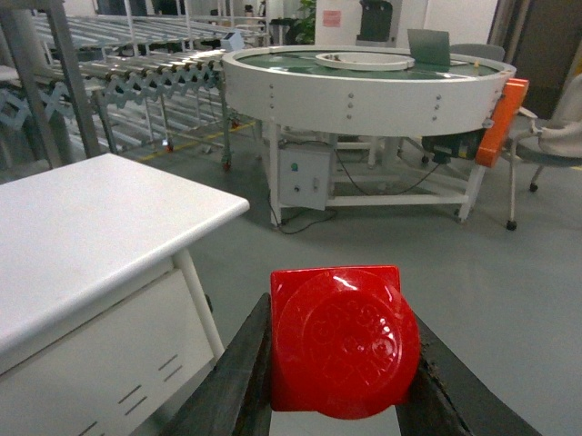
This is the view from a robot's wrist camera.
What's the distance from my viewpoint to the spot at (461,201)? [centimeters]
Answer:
213.1 cm.
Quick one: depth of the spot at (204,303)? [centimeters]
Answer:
85.7 cm.
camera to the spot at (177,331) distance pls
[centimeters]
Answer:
81.2 cm.
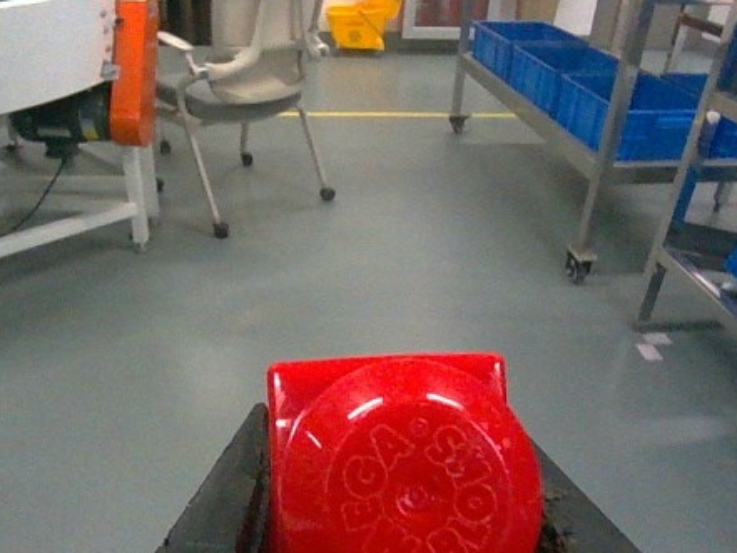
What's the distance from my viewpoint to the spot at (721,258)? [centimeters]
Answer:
192.3 cm.
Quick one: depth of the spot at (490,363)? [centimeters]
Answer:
9.3 cm.
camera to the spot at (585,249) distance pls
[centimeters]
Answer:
215.1 cm.
